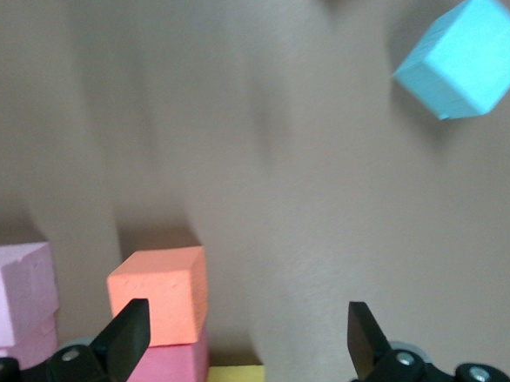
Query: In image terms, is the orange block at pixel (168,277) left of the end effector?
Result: Yes
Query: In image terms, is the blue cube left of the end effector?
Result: No
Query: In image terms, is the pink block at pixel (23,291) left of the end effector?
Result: Yes
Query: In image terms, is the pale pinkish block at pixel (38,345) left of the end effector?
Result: Yes
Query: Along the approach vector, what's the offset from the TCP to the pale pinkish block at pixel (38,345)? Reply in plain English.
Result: 0.116 meters ahead.
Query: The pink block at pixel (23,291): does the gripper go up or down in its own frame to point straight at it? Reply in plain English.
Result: To aim directly at the pink block at pixel (23,291), the end effector must shift, in its own frame, down.
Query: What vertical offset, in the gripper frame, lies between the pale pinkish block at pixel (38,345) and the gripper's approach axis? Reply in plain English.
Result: The pale pinkish block at pixel (38,345) is 0.080 meters down.
